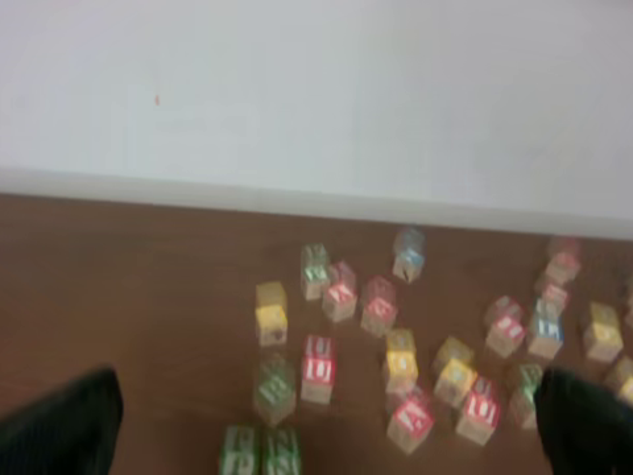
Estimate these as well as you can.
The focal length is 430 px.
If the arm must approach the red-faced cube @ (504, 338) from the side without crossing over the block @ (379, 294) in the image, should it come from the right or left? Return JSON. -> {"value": "right"}
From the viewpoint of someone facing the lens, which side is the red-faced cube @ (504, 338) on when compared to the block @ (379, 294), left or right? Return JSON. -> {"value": "left"}
